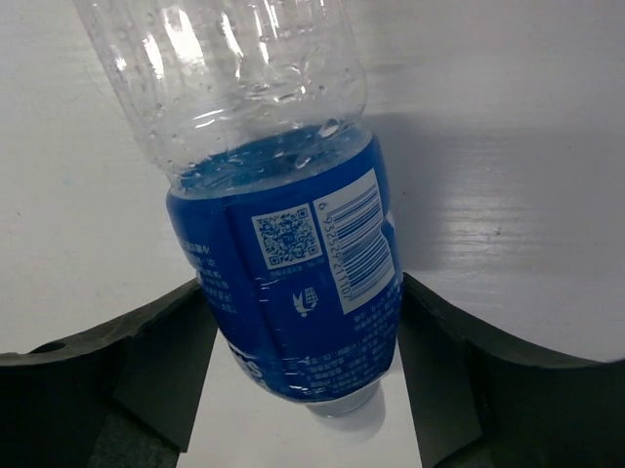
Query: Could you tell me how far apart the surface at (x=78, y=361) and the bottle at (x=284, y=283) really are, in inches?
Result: About 1.8 in
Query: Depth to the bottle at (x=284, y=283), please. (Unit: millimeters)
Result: About 97 mm
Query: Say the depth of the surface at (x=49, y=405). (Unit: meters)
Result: About 0.060 m
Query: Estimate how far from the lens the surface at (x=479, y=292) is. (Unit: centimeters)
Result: About 15.6 cm
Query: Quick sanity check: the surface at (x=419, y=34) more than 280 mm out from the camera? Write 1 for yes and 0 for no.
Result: 0
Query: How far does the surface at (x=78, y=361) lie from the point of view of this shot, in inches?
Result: About 2.7 in
